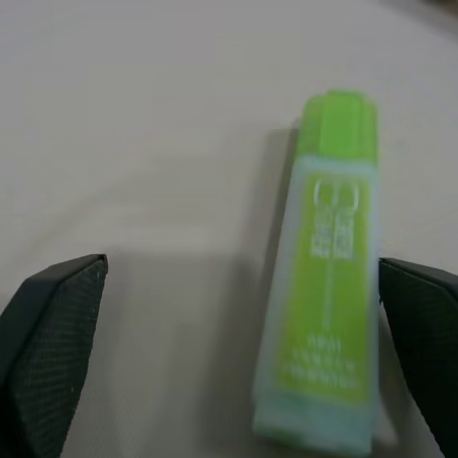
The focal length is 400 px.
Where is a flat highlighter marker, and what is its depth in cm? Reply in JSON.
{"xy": [327, 271], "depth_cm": 9.1}
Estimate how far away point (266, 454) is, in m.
0.09
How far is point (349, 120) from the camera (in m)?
0.12
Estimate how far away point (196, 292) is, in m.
0.11
